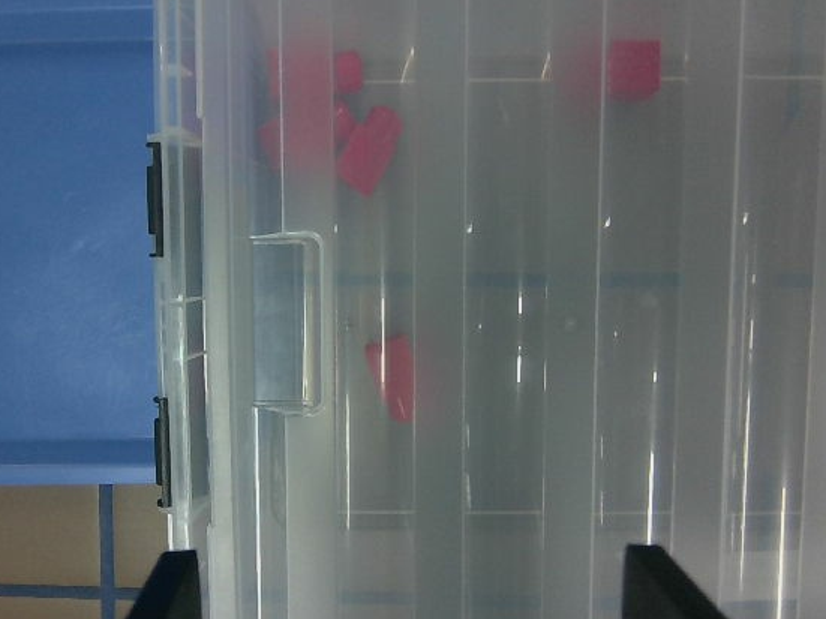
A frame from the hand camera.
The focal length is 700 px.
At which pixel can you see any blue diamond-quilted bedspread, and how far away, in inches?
no blue diamond-quilted bedspread in view
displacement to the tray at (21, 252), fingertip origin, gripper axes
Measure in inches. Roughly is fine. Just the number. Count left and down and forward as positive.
[10, -2, 13]
